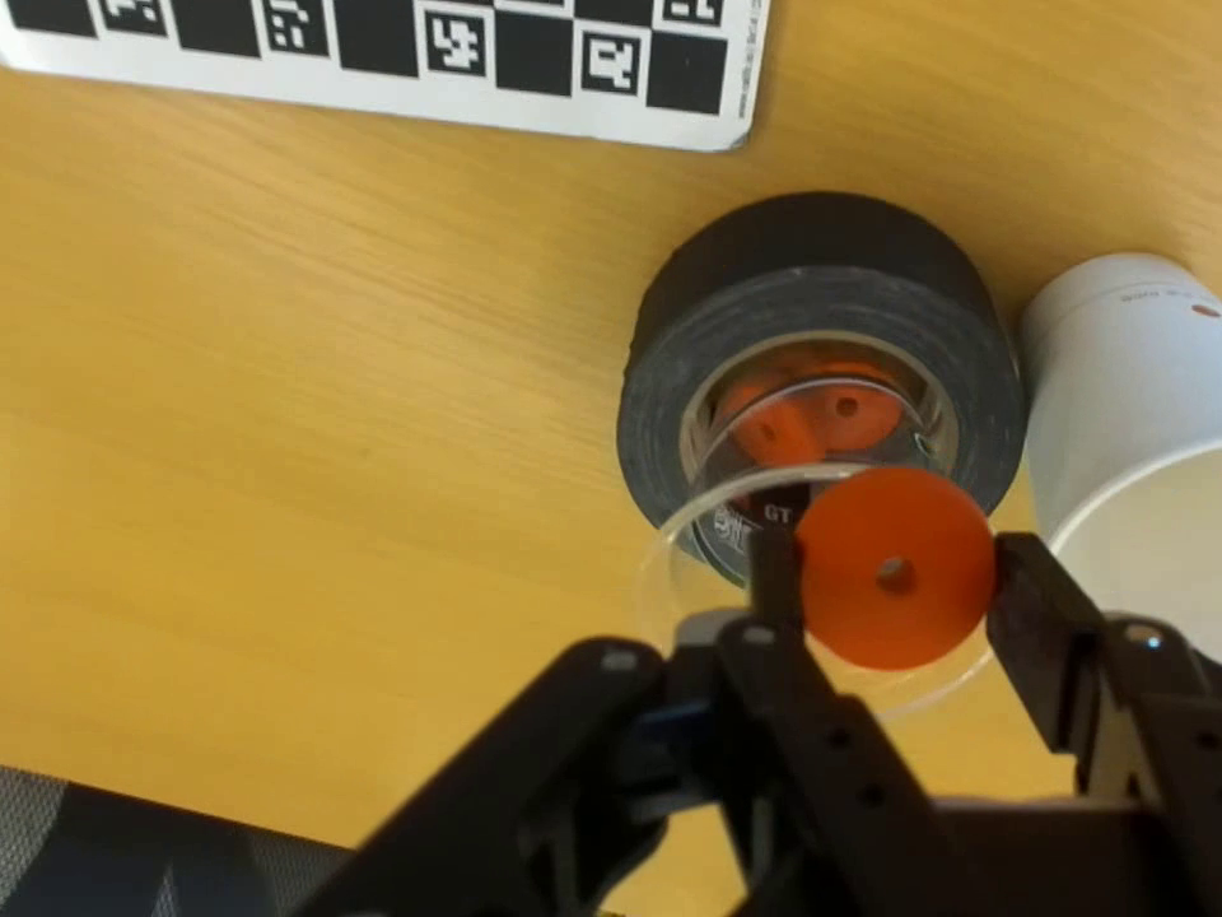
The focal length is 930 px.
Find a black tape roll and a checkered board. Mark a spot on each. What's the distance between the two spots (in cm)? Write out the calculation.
Black tape roll: pixel (816, 263), depth ≈ 24.0 cm
Checkered board: pixel (629, 71), depth ≈ 24.7 cm
Difference across the image ≈ 7.1 cm
Depth difference = 24.7 − 24.0 = 0.7 cm
Straight-line distance = √(difference across the image² + depth difference²) = √(7.1² + 0.7²) = 7.1 cm
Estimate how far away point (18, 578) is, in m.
0.398
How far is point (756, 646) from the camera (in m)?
0.123
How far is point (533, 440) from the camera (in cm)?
34.0
